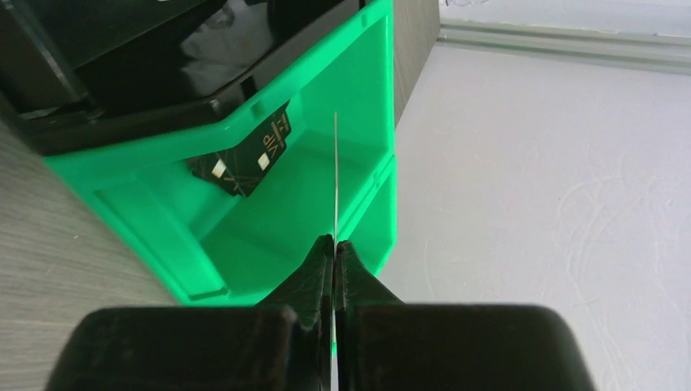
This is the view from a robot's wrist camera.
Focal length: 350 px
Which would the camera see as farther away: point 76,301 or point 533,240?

Point 533,240 is farther.

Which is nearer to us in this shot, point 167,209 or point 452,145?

Point 167,209.

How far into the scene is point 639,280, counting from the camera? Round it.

Its depth is about 0.36 m.

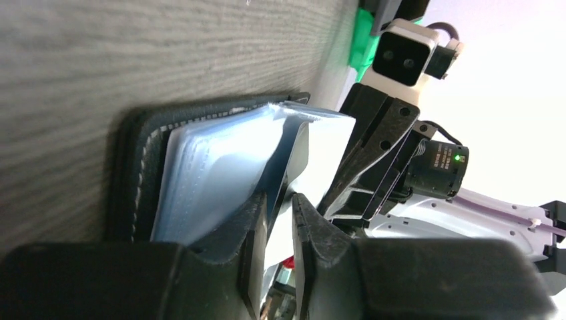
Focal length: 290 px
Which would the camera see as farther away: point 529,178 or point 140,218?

Point 529,178 is farther.

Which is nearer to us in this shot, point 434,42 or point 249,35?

Point 249,35.

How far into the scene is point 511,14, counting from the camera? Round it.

Its depth is about 0.61 m.

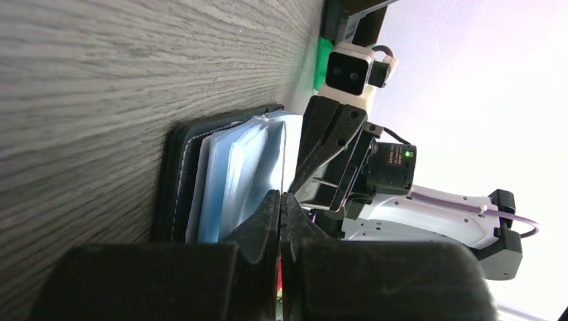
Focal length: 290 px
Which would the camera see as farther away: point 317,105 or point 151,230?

Point 317,105 is farther.

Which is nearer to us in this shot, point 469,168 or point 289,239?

Point 289,239.

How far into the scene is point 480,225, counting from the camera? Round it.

Its depth is about 0.39 m.

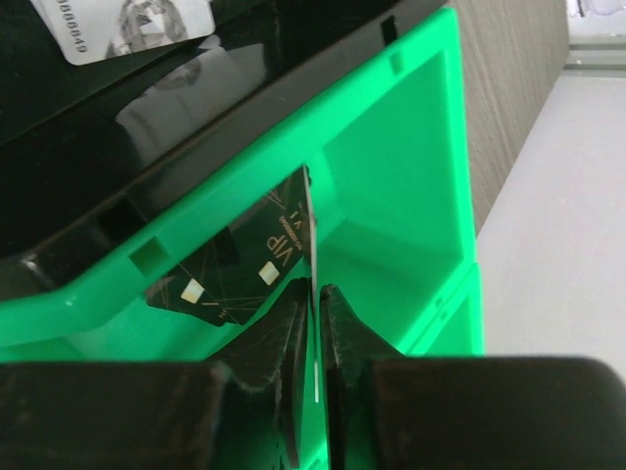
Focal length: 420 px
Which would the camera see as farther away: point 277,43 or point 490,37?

Point 490,37 is farther.

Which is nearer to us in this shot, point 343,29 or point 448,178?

Point 343,29.

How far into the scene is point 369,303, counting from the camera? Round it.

Its depth is about 0.20 m.

